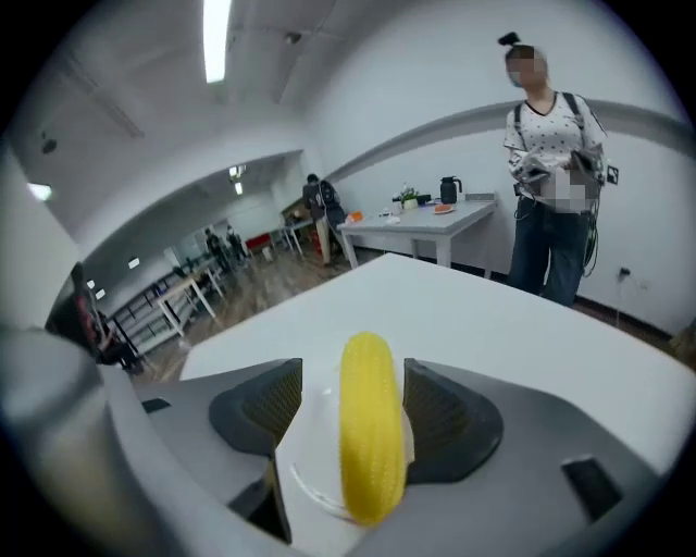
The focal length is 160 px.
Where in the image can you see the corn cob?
[372,425]

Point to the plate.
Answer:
(307, 462)

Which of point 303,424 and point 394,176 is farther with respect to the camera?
point 394,176

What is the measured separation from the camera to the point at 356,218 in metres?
1.31

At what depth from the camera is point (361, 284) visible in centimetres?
38.4

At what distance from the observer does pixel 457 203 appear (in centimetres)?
108.1

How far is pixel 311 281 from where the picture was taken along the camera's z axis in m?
2.36

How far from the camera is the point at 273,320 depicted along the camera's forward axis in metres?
0.35

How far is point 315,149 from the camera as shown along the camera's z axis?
2.53 meters

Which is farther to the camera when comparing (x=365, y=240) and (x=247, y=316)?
(x=365, y=240)

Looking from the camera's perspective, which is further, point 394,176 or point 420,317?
point 394,176

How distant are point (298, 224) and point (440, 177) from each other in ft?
11.83

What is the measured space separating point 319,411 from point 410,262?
1.226 feet

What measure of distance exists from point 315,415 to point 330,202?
7.924ft

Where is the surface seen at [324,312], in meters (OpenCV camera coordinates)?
(-0.052, 0.063, 0.326)

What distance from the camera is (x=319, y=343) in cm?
25.7

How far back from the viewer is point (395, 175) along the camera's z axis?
174.0 cm

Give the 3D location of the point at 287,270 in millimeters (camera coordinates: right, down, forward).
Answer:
(-1224, -218, 3095)

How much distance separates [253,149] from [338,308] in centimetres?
326.4
